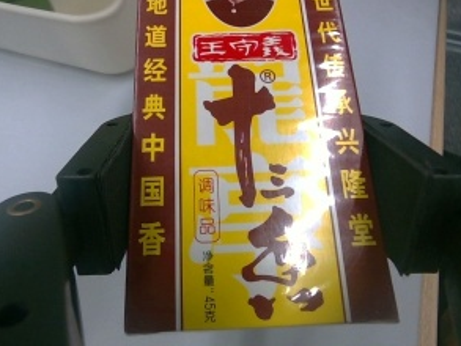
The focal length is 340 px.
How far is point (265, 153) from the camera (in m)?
0.077
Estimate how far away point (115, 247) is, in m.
0.068
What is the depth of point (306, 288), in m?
0.068
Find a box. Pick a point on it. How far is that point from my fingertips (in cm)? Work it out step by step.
Where the fingertips would meet: at (238, 142), depth ≈ 10.8 cm
Box: at (257, 255), depth ≈ 7.0 cm
Forward = object depth − fingertip depth = 7.0 − 10.8 = -3.8 cm
Right of the fingertips ≈ 0.2 cm
Down from the fingertips ≈ 2.5 cm
Total distance = √(forward² + right² + down²) = √((-3.8)² + 0.2² + 2.5²) = 4.6 cm
